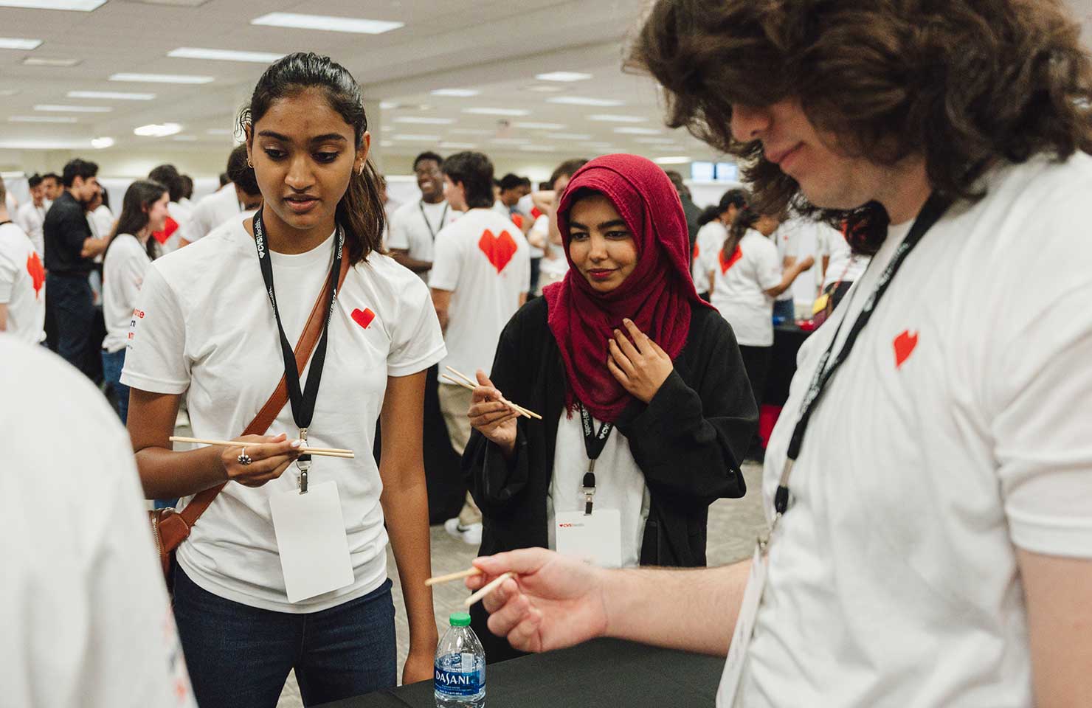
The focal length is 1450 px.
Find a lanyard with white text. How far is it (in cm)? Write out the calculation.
Position in the image: (850, 341)
Edge pixels: (771, 534), (935, 193)
Apparent size = sqrt((935 - 771)^2 + (534 - 193)^2) = 378 px
Physical size ≈ 31.5 cm
Distance from the camera = focal length * physical size / apparent size = 1450 * 31.5 / 378 = 120.8 cm
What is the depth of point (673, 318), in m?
1.99
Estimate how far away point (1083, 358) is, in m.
1.03
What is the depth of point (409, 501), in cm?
185.4
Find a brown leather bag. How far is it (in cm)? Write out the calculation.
Position in the image: (259, 425)
Edge pixels: (161, 562), (347, 257)
Apparent size = sqrt((347 - 161)^2 + (562 - 257)^2) = 357 px
Physical size ≈ 41.9 cm
Distance from the camera = focal length * physical size / apparent size = 1450 * 41.9 / 357 = 170.2 cm
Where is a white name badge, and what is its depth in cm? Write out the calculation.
Position in the image: (743, 633)
Edge pixels: (723, 707), (758, 546)
Apparent size = sqrt((758 - 723)^2 + (707 - 546)^2) = 165 px
Physical size ≈ 14.5 cm
Distance from the camera = focal length * physical size / apparent size = 1450 * 14.5 / 165 = 127.4 cm
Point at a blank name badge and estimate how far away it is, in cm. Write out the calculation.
Position in the image: (311, 541)
Edge pixels: (310, 485), (318, 594)
Apparent size = sqrt((318 - 310)^2 + (594 - 485)^2) = 109 px
Physical size ≈ 12.7 cm
Distance from the camera = focal length * physical size / apparent size = 1450 * 12.7 / 109 = 168.9 cm
